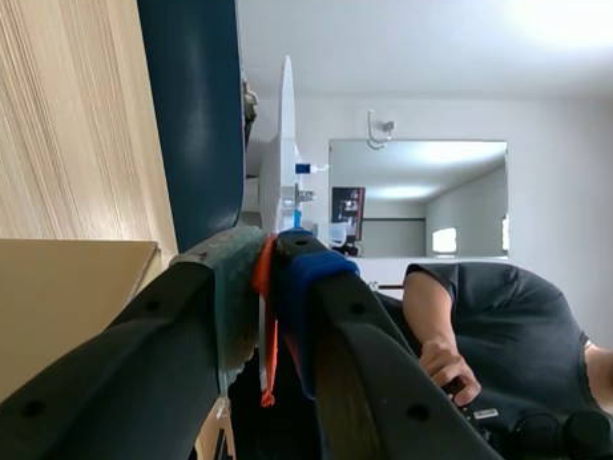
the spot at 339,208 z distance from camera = 9.2 feet
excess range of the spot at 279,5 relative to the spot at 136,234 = 4.3 feet
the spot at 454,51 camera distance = 6.7 feet
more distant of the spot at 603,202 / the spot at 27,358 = the spot at 603,202
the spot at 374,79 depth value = 7.8 feet
